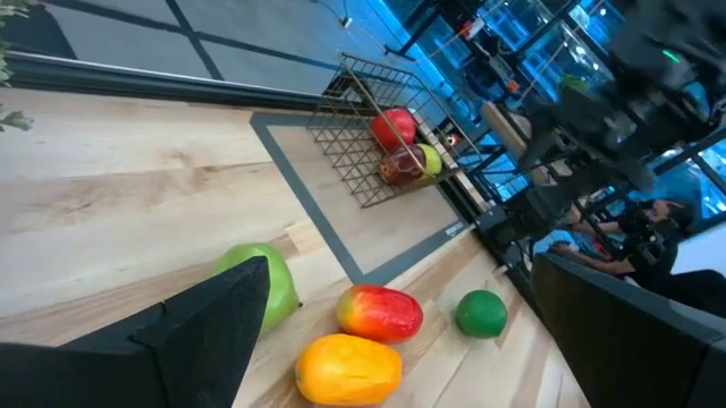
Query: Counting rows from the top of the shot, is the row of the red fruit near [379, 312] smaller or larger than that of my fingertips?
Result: larger
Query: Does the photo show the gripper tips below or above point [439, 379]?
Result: above
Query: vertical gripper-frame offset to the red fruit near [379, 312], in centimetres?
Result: down 16.7 cm
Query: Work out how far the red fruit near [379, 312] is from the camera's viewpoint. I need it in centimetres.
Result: 36.6 cm
